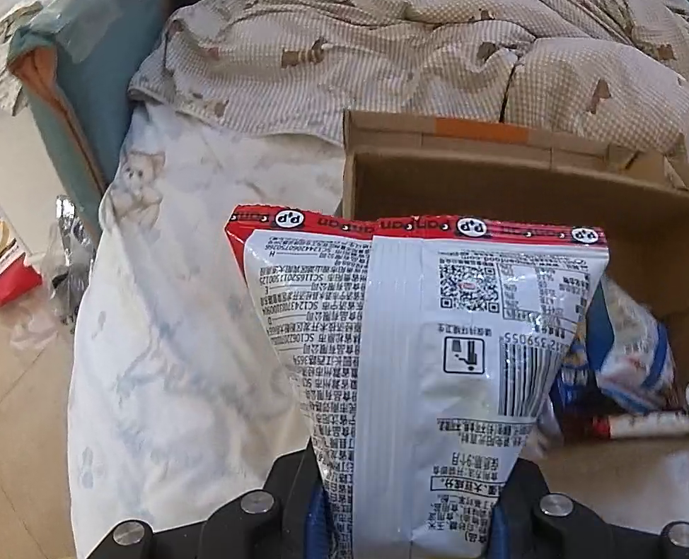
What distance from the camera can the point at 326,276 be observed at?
0.10 meters

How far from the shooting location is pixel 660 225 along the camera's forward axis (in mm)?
299

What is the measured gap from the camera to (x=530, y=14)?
1.668 ft

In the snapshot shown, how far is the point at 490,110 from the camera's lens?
498mm

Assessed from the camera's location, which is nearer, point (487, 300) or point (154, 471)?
point (487, 300)

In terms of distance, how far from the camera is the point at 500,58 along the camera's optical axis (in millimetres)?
486

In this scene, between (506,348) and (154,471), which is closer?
(506,348)

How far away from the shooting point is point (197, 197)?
45.1cm

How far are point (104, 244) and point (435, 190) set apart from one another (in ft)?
1.17

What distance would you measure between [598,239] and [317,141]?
1.473 feet

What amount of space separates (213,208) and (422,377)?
0.40 m

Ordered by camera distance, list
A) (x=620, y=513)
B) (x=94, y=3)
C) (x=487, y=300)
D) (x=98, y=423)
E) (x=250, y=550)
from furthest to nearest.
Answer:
(x=94, y=3)
(x=98, y=423)
(x=620, y=513)
(x=487, y=300)
(x=250, y=550)

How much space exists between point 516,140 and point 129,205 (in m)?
0.42

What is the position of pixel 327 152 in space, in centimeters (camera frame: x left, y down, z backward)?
(2.3, -15.0, -49.9)

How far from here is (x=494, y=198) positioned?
29.0 centimetres

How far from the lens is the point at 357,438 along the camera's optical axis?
8.1cm

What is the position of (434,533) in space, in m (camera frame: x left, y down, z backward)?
(-0.017, 0.051, -0.075)

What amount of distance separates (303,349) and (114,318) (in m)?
0.34

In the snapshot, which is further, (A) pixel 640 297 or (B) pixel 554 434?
(A) pixel 640 297

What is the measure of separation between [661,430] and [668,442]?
0.01 m

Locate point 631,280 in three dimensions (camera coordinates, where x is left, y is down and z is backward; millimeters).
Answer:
(-257, -3, -332)

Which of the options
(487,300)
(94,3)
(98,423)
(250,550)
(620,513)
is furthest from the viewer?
(94,3)

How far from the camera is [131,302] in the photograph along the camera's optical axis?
1.203 feet
